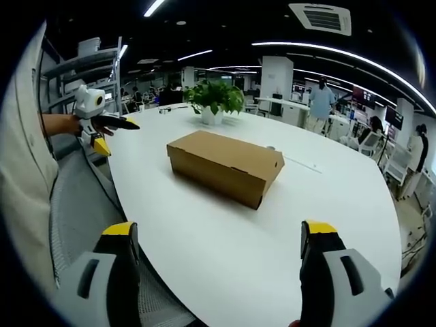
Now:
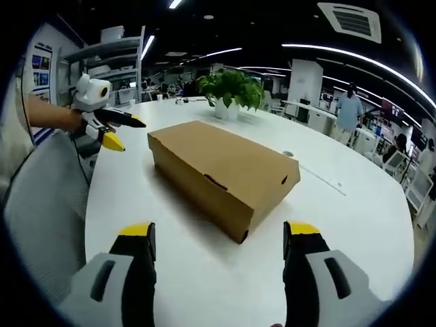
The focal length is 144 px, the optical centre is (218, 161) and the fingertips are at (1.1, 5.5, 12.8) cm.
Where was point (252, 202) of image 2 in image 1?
[263, 177]
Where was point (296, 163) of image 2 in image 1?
[280, 154]
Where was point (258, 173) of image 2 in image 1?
[260, 162]
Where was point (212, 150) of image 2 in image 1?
[227, 152]
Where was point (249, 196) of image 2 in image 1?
[261, 174]
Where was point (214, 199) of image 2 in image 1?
[236, 181]
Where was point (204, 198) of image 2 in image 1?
[226, 183]
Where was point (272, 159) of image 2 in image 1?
[263, 152]
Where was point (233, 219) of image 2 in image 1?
[250, 191]
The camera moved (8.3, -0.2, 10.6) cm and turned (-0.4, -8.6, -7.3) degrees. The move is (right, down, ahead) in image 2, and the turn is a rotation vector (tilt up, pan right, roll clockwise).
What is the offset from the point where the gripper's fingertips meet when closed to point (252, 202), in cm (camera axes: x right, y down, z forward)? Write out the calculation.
Match in image 1: (263, 177)
Lens distortion: too large to triangulate
Estimated depth: about 15.1 cm
Right of the camera: about 3.7 cm
Down from the camera: about 4.6 cm
From the fingertips = (right, down, depth) - fingertips = (3.7, 4.6, 15.1) - (1.1, 5.5, 12.8) = (2.6, -0.9, 2.3) cm
Between the fingers? no
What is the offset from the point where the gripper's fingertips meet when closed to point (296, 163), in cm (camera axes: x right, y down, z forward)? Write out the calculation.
Match in image 1: (280, 154)
Lens distortion: too large to triangulate
Estimated depth: about 22.5 cm
Right of the camera: about 13.6 cm
Down from the camera: about 0.5 cm
From the fingertips = (right, down, depth) - fingertips = (13.6, 0.5, 22.5) - (1.1, 5.5, 12.8) = (12.5, -5.0, 9.7) cm
Between the fingers? no
